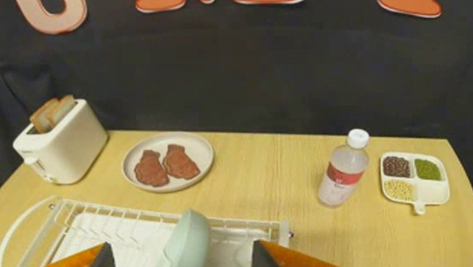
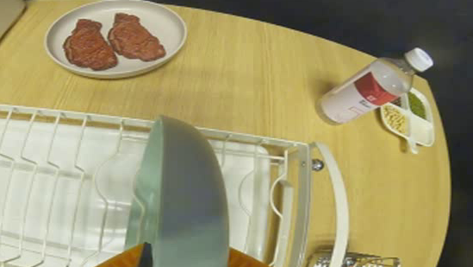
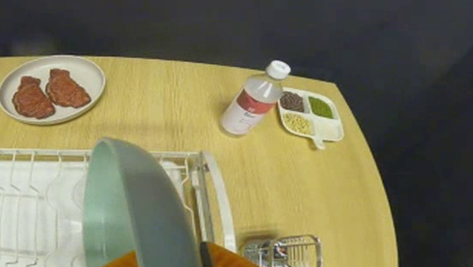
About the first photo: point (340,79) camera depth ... 546 mm
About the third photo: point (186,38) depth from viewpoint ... 546 mm
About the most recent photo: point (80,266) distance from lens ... 283 mm
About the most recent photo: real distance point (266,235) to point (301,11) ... 490 mm
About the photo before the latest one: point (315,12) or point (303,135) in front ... Point (303,135)
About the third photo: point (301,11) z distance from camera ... 529 mm
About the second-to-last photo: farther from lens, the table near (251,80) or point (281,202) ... The table near (251,80)
